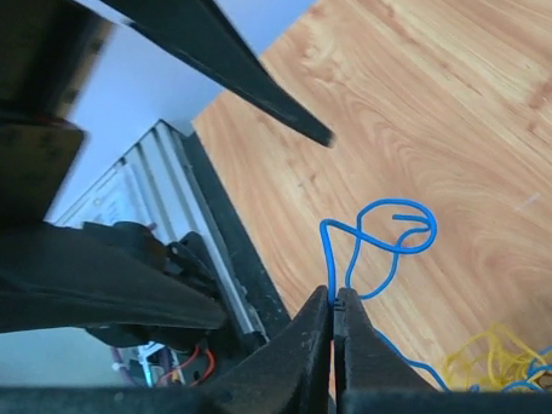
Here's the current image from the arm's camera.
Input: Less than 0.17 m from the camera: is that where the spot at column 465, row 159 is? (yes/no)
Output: No.
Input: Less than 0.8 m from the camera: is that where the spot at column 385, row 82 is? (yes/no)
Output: Yes.
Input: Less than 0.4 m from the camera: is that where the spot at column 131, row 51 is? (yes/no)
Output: No.
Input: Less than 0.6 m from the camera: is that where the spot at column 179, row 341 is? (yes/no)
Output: Yes.
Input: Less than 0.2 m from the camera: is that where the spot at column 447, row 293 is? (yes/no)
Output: No.
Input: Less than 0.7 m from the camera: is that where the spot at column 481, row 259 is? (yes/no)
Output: Yes.
